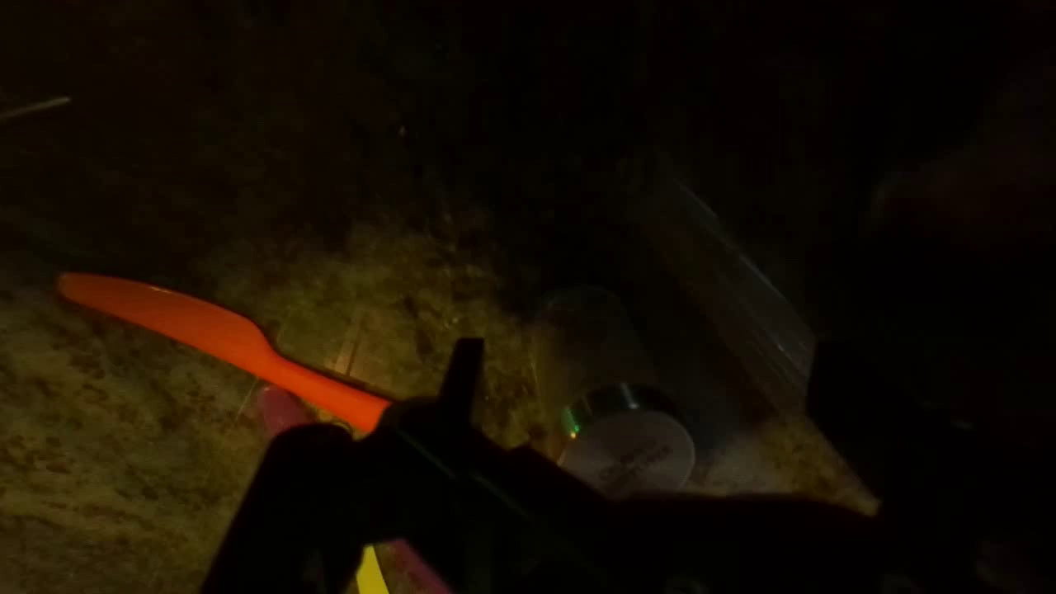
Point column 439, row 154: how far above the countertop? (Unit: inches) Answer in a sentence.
Point column 439, row 154 is 0.0 inches above the countertop.
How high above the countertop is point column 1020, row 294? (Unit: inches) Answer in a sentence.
Relative to the countertop, the height of point column 1020, row 294 is 1.8 inches.
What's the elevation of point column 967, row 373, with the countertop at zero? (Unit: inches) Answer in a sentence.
Measured up from the countertop, point column 967, row 373 is at 1.6 inches.
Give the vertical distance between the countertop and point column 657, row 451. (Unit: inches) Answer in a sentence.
Point column 657, row 451 is 3.8 inches above the countertop.
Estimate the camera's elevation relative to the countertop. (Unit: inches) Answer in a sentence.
The camera is 9.1 inches above the countertop.
